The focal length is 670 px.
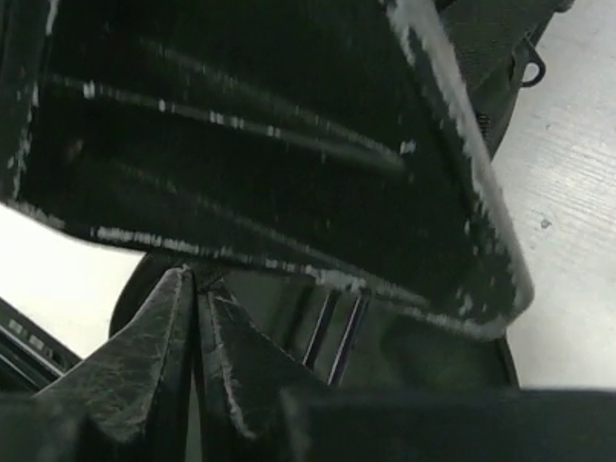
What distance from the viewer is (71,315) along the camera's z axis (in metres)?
0.457

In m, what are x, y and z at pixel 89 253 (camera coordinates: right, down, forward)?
(-0.155, 0.016, 0.454)

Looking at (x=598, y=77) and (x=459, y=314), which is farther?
(x=598, y=77)

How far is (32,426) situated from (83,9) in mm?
58

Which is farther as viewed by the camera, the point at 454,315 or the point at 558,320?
the point at 558,320

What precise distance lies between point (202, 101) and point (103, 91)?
1.4cm

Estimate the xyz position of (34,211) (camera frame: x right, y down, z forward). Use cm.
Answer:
(-3.7, -0.3, 8.5)

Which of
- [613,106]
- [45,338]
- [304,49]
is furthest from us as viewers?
[45,338]

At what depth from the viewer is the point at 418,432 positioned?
0.034 m

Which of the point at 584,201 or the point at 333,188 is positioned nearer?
the point at 333,188

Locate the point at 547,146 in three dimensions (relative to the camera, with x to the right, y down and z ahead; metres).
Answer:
(0.125, -0.046, 0.373)

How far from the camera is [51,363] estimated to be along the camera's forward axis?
0.461 metres

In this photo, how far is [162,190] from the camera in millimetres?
95

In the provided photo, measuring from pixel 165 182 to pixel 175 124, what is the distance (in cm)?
1.0

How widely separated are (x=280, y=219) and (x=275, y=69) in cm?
2.4

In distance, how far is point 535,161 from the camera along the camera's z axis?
1.228 ft

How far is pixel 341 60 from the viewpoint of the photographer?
8.1cm

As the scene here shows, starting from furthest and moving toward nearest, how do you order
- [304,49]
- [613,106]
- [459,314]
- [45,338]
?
1. [45,338]
2. [613,106]
3. [459,314]
4. [304,49]

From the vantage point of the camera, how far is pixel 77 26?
7.5 centimetres

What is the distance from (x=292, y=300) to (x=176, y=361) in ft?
1.038

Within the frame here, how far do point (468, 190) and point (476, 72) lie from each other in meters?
0.085

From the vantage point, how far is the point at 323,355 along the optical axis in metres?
0.401

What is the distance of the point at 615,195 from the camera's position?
1.192 feet
